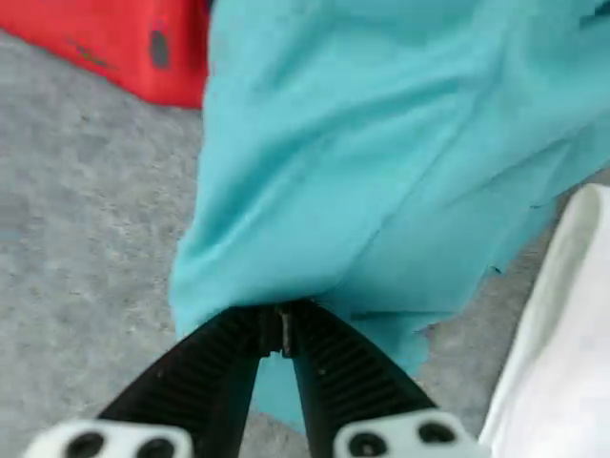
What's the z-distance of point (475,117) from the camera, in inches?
5 inches
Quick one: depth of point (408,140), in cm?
12 centimeters
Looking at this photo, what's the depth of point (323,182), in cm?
12 centimeters
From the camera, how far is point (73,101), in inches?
6 inches
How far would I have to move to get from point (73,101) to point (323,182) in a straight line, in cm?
9 centimeters
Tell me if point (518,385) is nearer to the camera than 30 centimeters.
yep
